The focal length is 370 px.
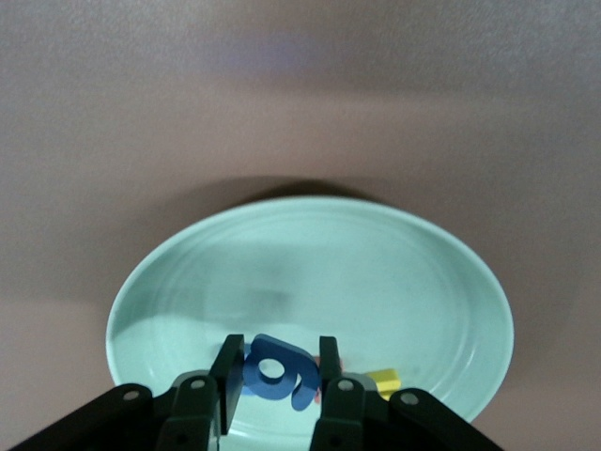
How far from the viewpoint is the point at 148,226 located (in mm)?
171

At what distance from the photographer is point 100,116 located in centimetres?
14.6

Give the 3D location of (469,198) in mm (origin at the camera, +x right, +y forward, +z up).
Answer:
(76, 166, 14)

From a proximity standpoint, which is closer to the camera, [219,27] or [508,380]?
[219,27]

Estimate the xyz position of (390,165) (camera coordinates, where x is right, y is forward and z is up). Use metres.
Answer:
(0.038, 0.158, 0.028)

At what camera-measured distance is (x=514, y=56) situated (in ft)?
0.448

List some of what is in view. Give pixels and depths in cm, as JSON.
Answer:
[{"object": "green plate", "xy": [404, 272], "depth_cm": 18.0}]

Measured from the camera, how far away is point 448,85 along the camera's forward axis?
0.465 ft

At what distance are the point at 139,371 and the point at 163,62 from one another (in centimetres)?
15.4

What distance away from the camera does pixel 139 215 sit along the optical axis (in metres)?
0.168

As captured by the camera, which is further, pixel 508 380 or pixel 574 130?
pixel 508 380

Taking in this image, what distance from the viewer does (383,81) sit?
141mm

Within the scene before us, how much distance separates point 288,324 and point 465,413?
0.371 feet

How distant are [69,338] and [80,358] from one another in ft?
0.055

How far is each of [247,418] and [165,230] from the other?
13.9 centimetres

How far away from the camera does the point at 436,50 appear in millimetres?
135

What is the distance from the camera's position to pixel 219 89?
14.1 cm

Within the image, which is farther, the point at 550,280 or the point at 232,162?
the point at 550,280
